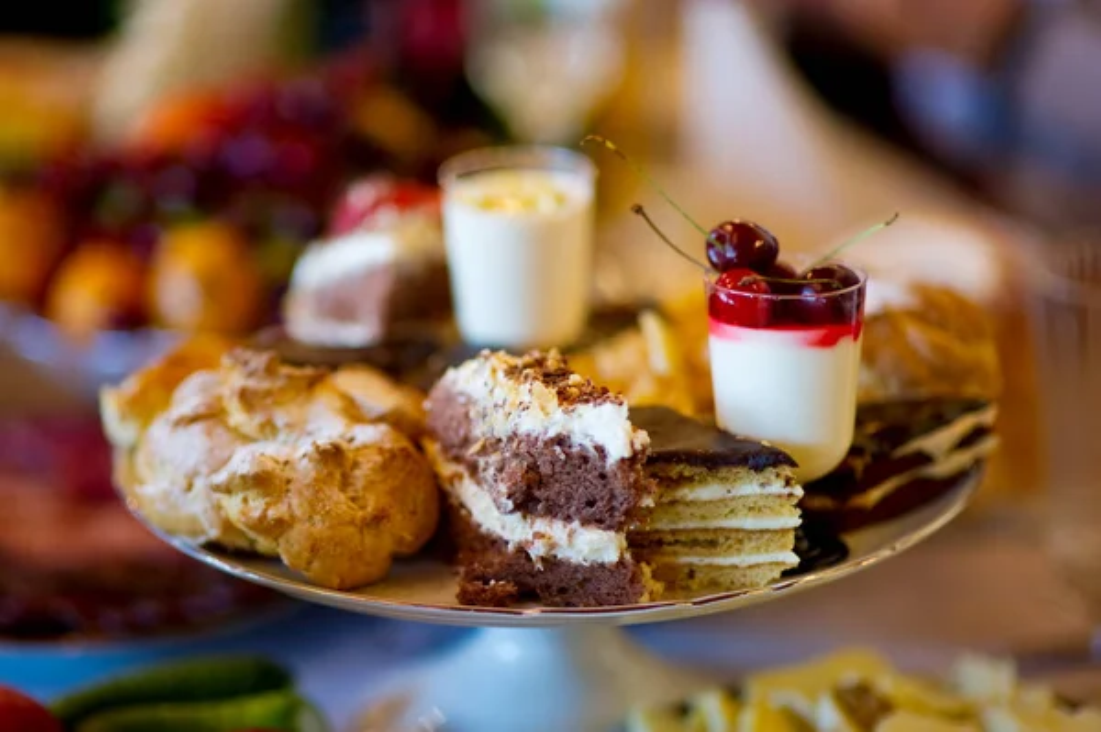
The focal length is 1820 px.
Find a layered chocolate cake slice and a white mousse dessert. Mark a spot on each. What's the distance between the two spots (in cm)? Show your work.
Layered chocolate cake slice: at (538, 481), depth: about 50.1 cm
White mousse dessert: at (789, 360), depth: about 50.8 cm
Gap across the image: about 7.8 cm
Depth gap = 50.8 - 50.1 = 0.7 cm
Distance = sqrt(gap across the image^2 + depth gap^2) = sqrt(7.8^2 + 0.7^2) = 7.8 cm
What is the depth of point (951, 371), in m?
0.593
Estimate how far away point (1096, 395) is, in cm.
71.0
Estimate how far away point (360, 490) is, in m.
0.520
